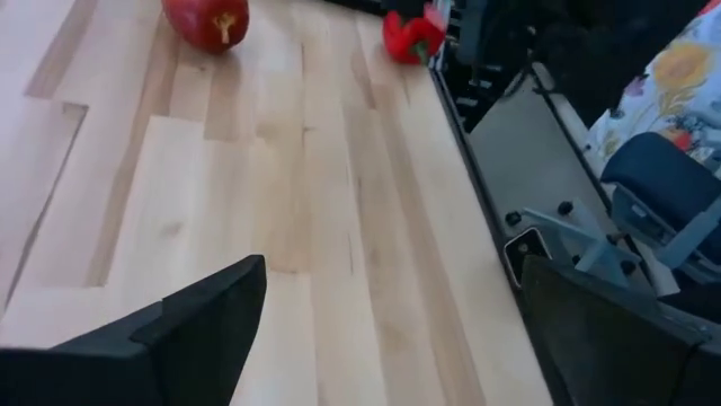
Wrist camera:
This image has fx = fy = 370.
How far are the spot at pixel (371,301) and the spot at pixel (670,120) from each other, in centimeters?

approximately 218.0cm

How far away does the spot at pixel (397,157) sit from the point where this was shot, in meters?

approximately 0.387m

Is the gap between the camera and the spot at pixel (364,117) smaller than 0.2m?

nope

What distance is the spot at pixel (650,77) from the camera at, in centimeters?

approximately 193.6cm

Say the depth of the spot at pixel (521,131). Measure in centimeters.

approximately 222.7cm

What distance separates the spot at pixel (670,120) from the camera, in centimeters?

approximately 177.6cm

